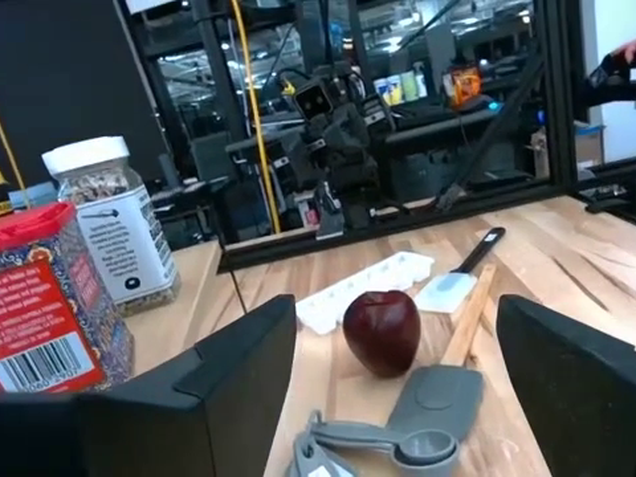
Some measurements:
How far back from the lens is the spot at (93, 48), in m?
The spot at (93, 48) sits about 3.347m away.
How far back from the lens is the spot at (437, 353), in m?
The spot at (437, 353) sits about 0.416m away.
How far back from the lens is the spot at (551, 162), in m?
The spot at (551, 162) sits about 0.736m away.
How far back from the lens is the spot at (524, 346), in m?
The spot at (524, 346) sits about 0.088m away.
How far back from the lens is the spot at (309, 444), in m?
The spot at (309, 444) sits about 0.328m away.
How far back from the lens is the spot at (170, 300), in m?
The spot at (170, 300) sits about 0.299m away.
